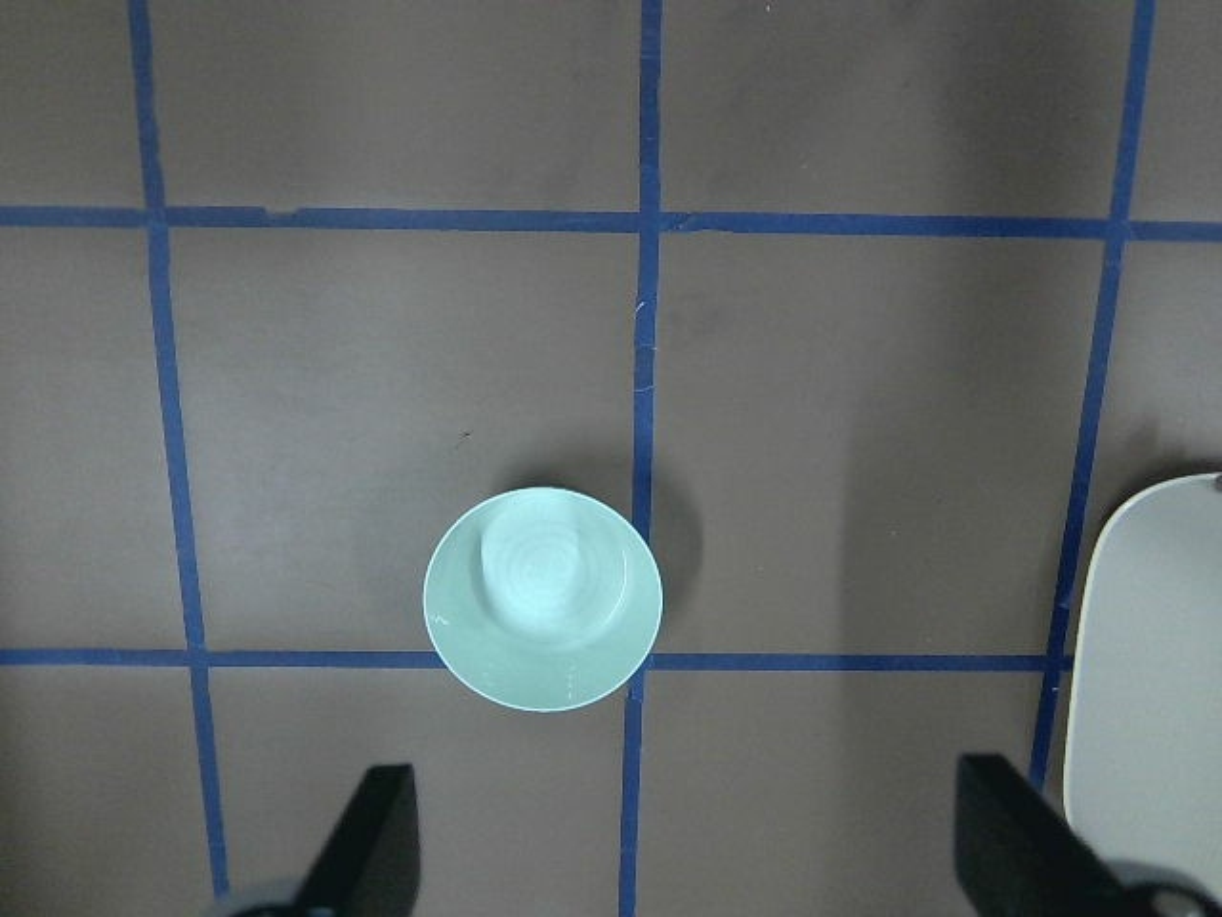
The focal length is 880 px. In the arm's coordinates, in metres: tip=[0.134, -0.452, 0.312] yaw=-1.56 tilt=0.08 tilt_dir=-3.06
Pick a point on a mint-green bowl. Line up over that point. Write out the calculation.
Mint-green bowl: pixel (541, 597)
Going straight down, the gripper lands at: (636, 465)
Gap right in the image ~ -0.053 m
Gap up in the image ~ -0.073 m
Image right, in the arm's axes = (cos(yaw), sin(yaw)) = (cos(-1.56), sin(-1.56)) = (0.011, -1.000)
Image up, in the arm's axes = (-sin(yaw), cos(yaw)) = (1.000, 0.011)
Move = gap right * image right + gap up * image up = -0.053 * (0.011, -1.000) + (-0.073) * (1.000, 0.011) = (-0.074, 0.052) m
Target = tip + move = (0.134, -0.452) + (-0.074, 0.052) = (0.060, -0.400) m
Length of the move = sqrt((-0.074)**2 + 0.052**2) = 0.090 m
Lined up already (within 0.02 m)? 0.090 >= 0.02, so no
